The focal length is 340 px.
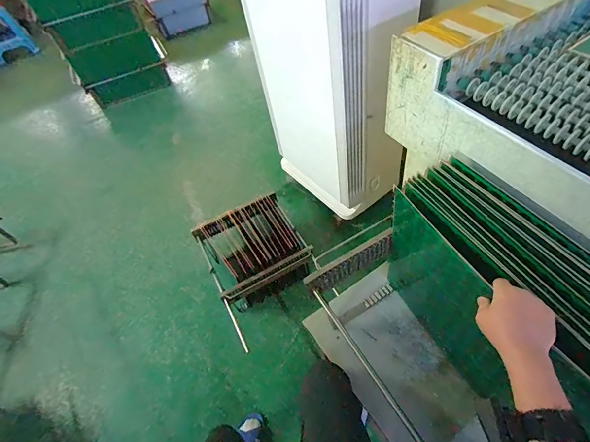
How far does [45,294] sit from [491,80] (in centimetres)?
224.2

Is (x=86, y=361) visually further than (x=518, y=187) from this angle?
Yes

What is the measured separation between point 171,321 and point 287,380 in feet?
2.11

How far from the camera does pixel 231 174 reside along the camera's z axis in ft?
7.56

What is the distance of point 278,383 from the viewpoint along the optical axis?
4.588ft

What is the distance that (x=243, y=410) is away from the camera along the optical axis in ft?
4.47

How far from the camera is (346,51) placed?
43.30 inches

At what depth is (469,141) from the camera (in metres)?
0.70

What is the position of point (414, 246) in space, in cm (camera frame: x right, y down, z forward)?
(36.6, 7.7, 99.7)

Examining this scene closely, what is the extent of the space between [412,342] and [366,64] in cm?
92.2

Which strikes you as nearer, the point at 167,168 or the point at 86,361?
the point at 86,361

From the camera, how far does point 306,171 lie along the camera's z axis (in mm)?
1973

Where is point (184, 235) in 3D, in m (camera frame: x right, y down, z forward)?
(-0.606, 0.078, 1.985)

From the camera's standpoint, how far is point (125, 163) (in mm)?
2641

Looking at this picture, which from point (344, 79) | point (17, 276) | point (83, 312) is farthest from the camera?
point (17, 276)

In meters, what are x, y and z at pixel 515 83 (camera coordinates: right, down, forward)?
(0.488, -0.305, 0.702)

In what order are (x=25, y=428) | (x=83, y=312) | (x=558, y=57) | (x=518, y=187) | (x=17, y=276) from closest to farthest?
(x=518, y=187) < (x=558, y=57) < (x=25, y=428) < (x=83, y=312) < (x=17, y=276)

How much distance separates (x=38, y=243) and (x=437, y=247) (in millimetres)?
2443

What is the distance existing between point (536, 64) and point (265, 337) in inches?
54.08

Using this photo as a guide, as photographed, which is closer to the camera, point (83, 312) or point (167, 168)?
point (83, 312)

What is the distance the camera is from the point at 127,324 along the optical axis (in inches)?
67.40

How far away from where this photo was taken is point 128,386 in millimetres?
1533

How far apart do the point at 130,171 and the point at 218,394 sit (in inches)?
70.40
